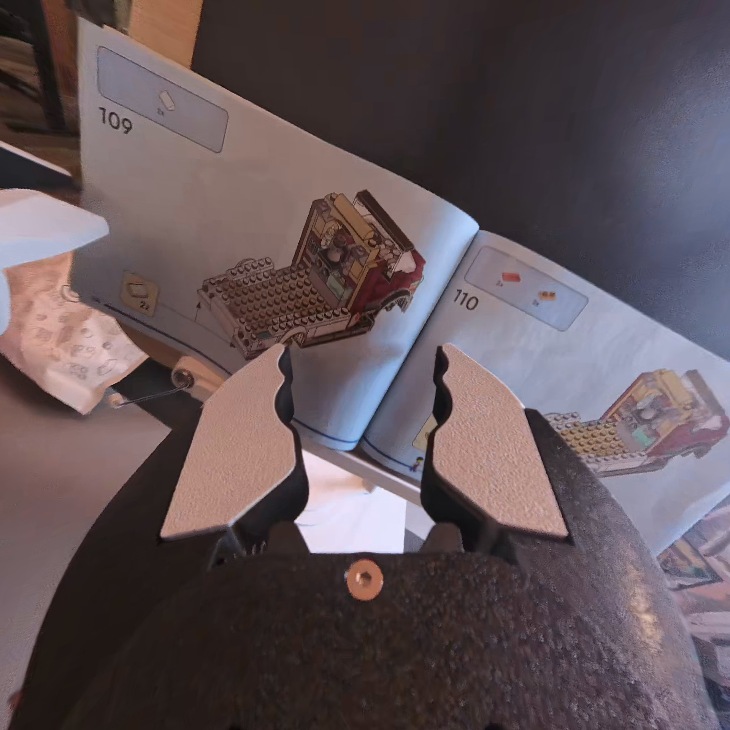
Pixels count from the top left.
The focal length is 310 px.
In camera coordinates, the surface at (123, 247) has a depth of 160 mm.
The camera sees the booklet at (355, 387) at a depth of 152 mm.
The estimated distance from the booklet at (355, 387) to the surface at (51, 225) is 130 mm.
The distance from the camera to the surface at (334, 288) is 140 mm.
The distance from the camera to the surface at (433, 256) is 130 mm.
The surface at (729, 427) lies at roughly 136 mm from the camera.
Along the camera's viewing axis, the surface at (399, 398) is 160 mm out.
